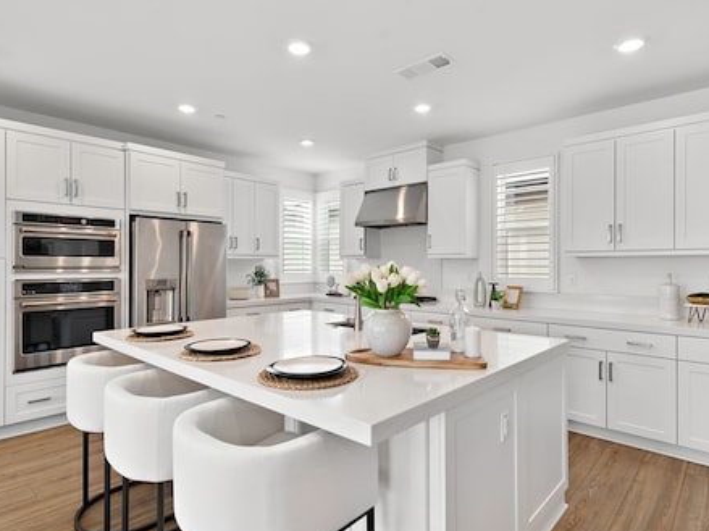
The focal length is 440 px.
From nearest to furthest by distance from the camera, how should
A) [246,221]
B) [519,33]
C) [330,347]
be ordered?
[330,347]
[519,33]
[246,221]

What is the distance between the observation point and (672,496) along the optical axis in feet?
8.20

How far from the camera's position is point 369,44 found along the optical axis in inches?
103

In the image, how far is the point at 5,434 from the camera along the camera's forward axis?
3.34m

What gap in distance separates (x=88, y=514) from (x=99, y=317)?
72.0 inches

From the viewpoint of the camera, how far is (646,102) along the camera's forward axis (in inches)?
141

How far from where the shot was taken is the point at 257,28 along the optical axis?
2458mm

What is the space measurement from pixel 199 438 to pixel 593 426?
10.5ft

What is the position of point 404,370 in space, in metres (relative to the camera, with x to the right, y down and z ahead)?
(0.19, 0.40, 1.69)

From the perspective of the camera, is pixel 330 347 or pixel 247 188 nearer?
pixel 330 347

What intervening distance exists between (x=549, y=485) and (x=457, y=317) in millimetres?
996

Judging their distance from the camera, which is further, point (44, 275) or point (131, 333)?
point (44, 275)

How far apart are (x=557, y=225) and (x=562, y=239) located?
0.73 ft

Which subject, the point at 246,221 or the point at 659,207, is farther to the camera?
the point at 246,221

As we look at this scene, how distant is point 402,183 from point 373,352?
321 centimetres

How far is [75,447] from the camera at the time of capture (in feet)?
10.3

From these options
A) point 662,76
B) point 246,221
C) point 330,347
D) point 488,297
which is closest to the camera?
point 330,347

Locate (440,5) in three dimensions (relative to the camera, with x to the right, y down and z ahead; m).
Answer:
(0.43, -1.31, 2.23)

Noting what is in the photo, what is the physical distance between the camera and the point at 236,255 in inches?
198

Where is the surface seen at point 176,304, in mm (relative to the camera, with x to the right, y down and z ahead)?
(-1691, 368, 4210)

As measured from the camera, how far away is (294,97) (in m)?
3.47

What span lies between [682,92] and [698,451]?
2.58 m

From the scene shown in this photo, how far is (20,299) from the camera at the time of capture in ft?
10.9
